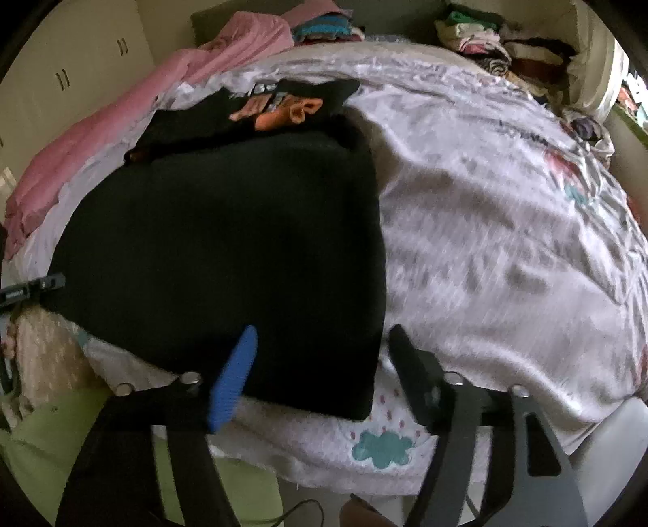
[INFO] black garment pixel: (227, 251)
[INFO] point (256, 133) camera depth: 24.3 centimetres
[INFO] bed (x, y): (506, 243)
